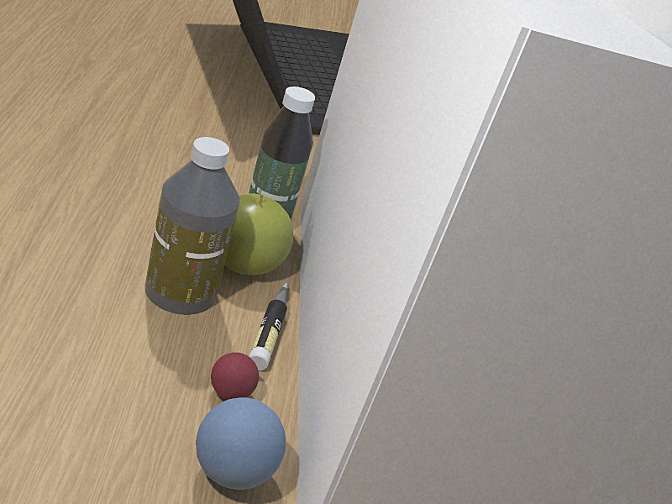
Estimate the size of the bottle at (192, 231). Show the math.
Real size ~ 16.7 cm
Endpoints: (173, 313), (214, 138)
Apparent size = sqrt((214 - 173)**2 + (313 - 138)**2) = 180 px
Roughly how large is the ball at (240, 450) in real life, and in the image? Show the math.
Real size ~ 6.5 cm
Endpoints: (240, 397), (240, 489)
Apparent size = 489 - 397 = 92 px
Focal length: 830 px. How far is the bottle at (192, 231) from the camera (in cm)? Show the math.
Depth = focal length * real size / apparent size = 830 * 16.7 / 180 = 77.0 cm
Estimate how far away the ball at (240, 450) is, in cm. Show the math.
Depth = focal length * real size / apparent size = 830 * 6.5 / 92 = 58.6 cm
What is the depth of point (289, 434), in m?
0.68
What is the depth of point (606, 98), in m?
0.38
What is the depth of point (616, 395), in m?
0.49
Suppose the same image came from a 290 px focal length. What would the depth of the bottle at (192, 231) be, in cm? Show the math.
Depth = focal length * real size / apparent size = 290 * 16.7 / 180 = 26.9 cm
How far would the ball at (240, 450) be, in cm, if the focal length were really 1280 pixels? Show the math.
Depth = focal length * real size / apparent size = 1280 * 6.5 / 92 = 90.4 cm
